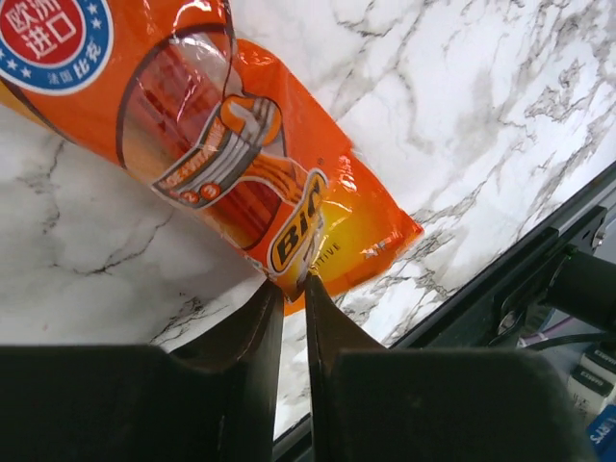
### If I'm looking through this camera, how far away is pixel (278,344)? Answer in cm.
12.4 cm

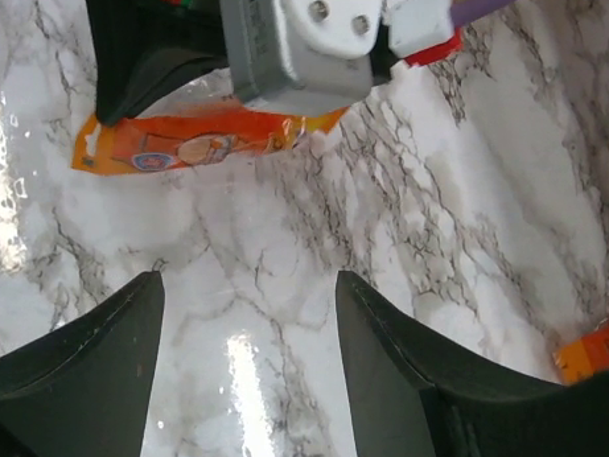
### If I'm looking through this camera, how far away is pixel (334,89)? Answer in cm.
15.2 cm

